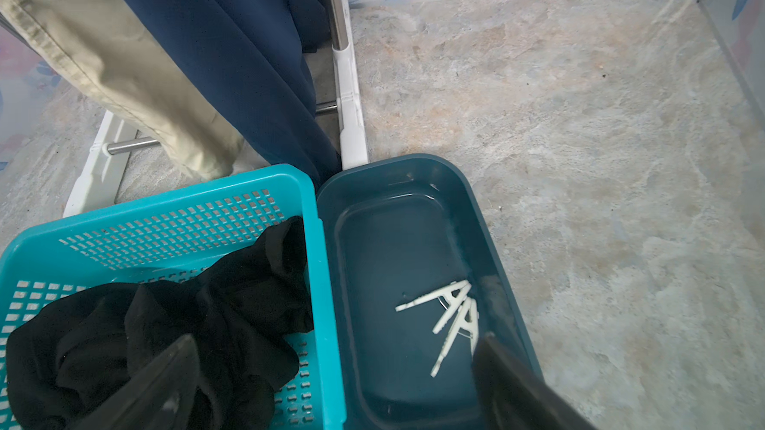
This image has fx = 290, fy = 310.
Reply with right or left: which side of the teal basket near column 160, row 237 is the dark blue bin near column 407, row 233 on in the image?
Right.

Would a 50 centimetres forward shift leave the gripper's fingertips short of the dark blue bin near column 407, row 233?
No.

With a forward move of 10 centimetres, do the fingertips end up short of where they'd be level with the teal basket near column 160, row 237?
Yes.

